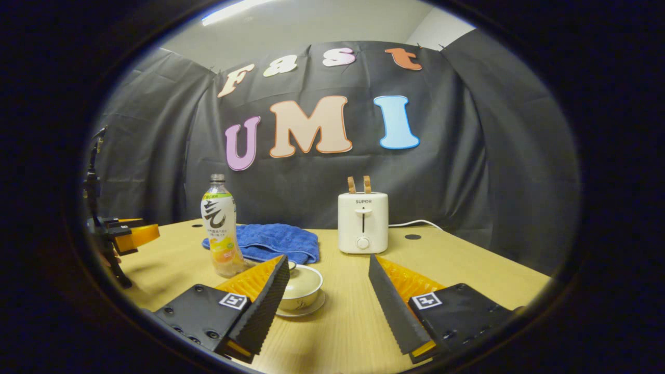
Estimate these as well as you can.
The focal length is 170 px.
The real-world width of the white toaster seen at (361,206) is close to 13.3 cm.
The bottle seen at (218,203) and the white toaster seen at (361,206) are 32.9 cm apart.
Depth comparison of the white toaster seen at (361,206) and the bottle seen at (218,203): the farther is the white toaster.
